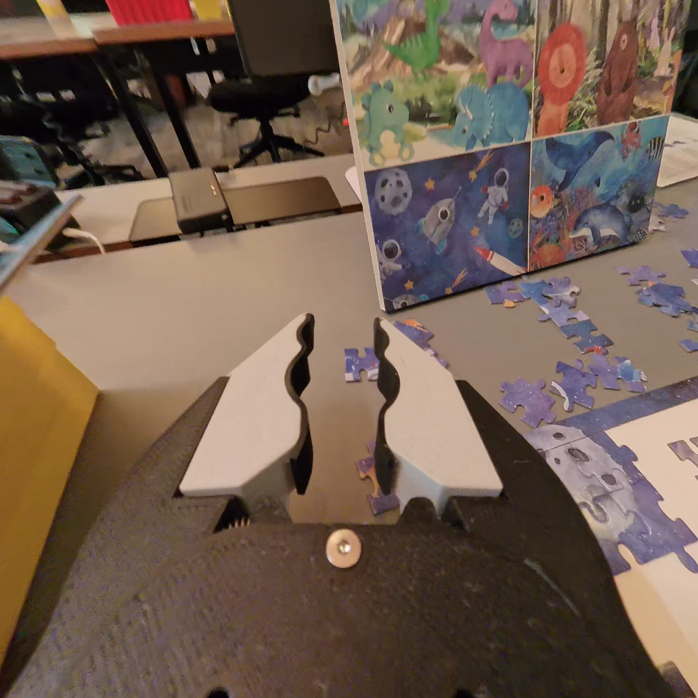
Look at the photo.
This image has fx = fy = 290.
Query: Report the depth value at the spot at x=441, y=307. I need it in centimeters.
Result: 27 centimeters
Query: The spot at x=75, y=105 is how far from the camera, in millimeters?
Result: 1459 millimeters
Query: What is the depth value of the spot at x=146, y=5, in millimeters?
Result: 1050 millimeters
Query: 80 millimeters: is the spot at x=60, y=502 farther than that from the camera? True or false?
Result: True
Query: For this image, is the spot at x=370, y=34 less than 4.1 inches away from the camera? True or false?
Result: False
